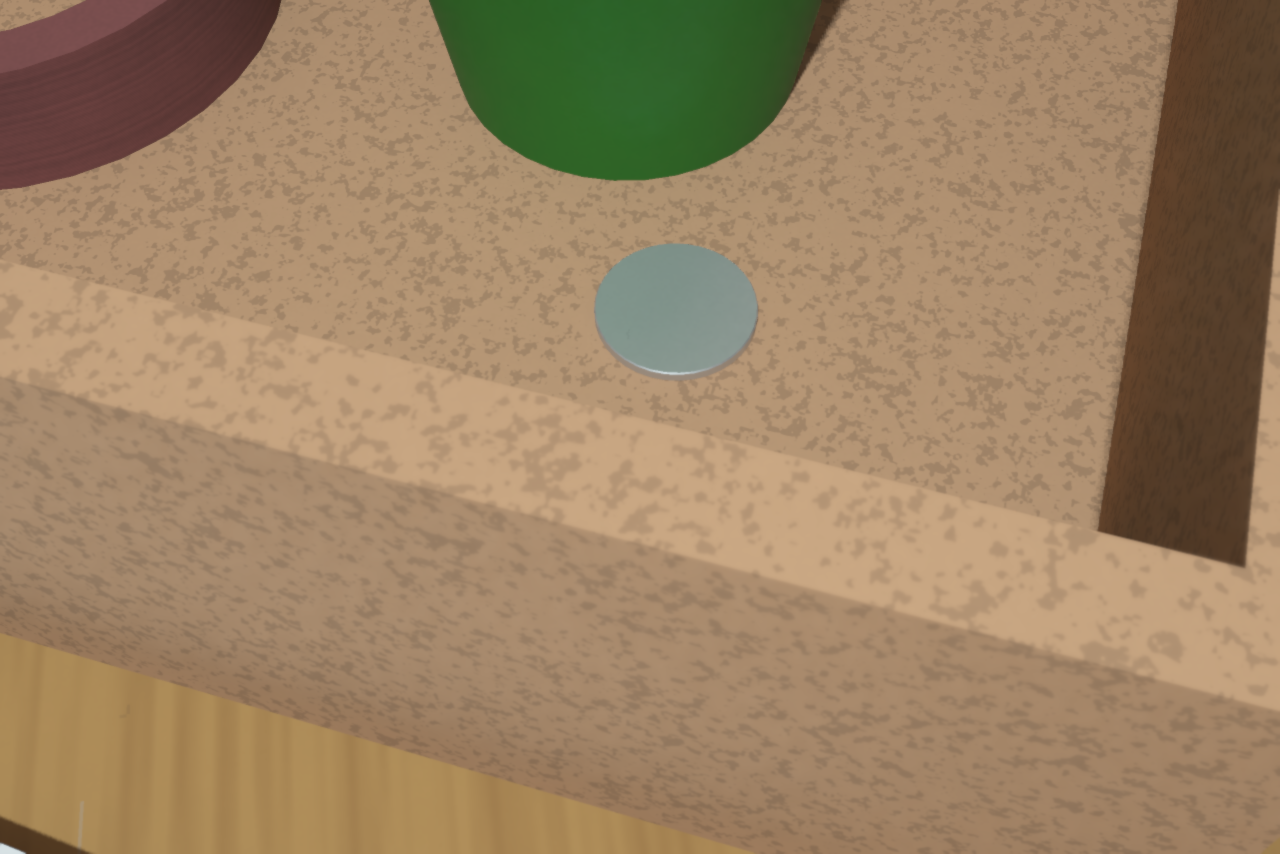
Prompt: Report the depth value at the coin at [676, 311].
Response: about 9.0 in

Prompt: From the camera's viewpoint, is the surface at [839, 845] closer in than the surface at [1077, 421]?
Response: yep

Prompt: So which is further, the surface at [1243, 806] or the surface at [1083, 119]?
Response: the surface at [1083, 119]

Prompt: From the camera, how far is the surface at [1136, 134]?
Response: about 9.9 in

Prompt: Let me know the depth of the surface at [32, 779].
Response: about 7.7 in

Prompt: What's the depth to the surface at [483, 210]?
Response: about 9.6 in

